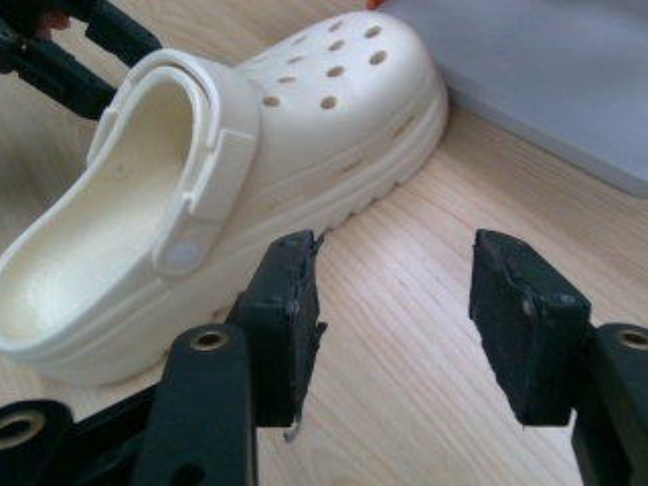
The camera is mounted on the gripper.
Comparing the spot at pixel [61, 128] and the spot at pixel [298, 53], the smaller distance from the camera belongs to the spot at pixel [298, 53].
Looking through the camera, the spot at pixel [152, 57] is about 0.193 m away.
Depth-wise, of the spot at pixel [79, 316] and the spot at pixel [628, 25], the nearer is the spot at pixel [79, 316].
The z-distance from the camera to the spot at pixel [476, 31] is 0.287 m.
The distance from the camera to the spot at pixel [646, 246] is 0.195 m.
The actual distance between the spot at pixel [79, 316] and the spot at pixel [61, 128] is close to 0.232 m.
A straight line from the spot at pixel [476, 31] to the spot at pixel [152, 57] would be 0.208 m long.
